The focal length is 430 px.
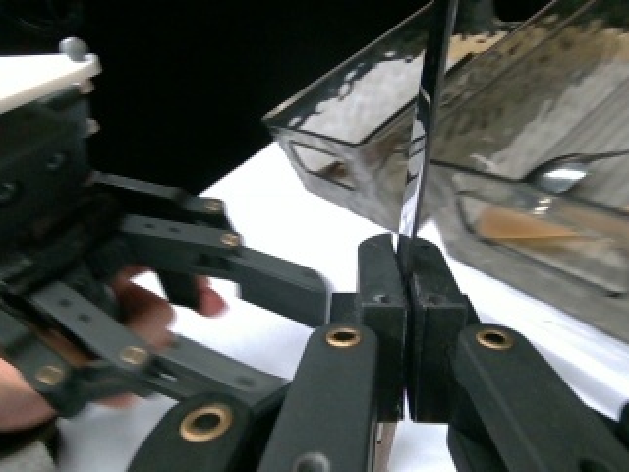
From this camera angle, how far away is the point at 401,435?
191mm

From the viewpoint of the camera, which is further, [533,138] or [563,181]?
[533,138]

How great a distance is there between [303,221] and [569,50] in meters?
0.23

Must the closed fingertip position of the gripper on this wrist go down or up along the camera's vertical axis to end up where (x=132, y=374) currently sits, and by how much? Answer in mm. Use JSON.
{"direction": "down", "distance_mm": 33}

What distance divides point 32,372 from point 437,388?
0.12 metres

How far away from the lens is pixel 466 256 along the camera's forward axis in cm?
23.7

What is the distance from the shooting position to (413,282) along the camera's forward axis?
87 mm

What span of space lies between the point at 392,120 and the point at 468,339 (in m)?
0.38

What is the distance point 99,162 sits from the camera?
2.895ft

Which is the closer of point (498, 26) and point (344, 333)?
point (344, 333)

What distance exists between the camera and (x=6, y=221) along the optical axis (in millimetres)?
154

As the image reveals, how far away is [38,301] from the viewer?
14.9cm

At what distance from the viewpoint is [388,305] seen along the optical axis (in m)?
0.08

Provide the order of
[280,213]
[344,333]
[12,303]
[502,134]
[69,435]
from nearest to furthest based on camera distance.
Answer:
[344,333] < [12,303] < [502,134] < [69,435] < [280,213]

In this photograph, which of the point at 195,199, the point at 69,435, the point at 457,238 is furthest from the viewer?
the point at 69,435

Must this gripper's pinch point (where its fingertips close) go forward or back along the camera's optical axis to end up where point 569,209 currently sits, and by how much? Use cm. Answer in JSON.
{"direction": "forward", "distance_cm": 3.5}

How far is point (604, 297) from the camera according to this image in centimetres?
16.2

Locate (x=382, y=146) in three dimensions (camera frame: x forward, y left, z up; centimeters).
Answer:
(25.3, -4.1, 5.3)

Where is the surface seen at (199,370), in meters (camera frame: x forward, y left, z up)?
(0.129, 0.034, -0.040)

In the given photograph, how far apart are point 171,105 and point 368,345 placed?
3.099ft

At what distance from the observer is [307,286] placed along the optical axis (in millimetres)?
154

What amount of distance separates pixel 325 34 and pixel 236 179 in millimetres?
681

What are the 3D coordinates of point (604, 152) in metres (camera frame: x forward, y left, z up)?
(0.259, -0.187, 0.054)

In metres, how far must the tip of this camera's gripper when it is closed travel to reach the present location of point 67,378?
0.10

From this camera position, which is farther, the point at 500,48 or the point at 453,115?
the point at 500,48

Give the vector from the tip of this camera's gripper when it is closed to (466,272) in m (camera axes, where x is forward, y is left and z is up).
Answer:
(0.130, -0.070, -0.013)

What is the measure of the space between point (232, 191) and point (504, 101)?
0.31m
